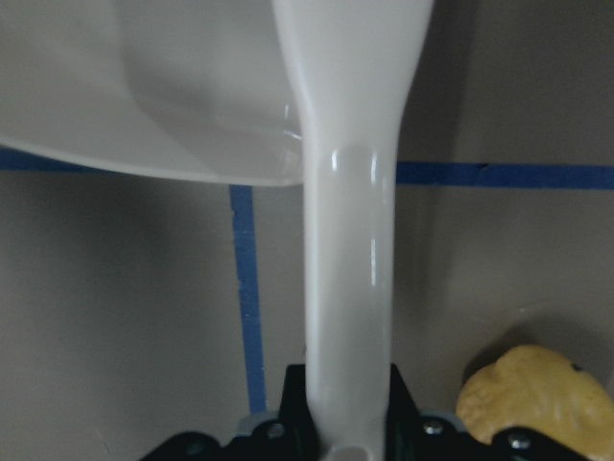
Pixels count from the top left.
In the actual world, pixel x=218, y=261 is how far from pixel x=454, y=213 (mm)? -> 107
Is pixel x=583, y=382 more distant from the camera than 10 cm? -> yes
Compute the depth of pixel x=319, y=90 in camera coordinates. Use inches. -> 4.3
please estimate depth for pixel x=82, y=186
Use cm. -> 19.8
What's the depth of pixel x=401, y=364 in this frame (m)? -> 0.225
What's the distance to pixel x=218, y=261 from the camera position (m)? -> 0.208
